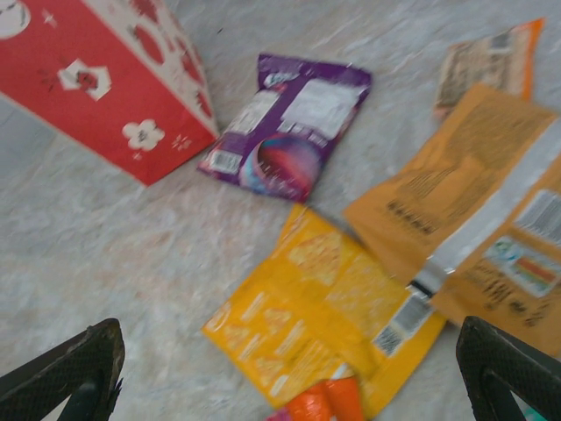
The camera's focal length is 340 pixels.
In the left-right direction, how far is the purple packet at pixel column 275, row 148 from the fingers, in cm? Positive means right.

-1.3

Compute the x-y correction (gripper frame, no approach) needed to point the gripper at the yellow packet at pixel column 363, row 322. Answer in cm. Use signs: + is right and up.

[5.0, -9.6]

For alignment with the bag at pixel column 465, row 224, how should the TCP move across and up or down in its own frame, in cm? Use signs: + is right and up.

[11.8, -3.5]

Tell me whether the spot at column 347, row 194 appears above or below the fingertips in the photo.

above

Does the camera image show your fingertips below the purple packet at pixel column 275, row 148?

yes

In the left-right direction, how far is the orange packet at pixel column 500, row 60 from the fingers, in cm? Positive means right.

18.4

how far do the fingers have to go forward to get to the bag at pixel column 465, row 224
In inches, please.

5.2

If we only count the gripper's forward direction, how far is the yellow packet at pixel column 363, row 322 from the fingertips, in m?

0.106

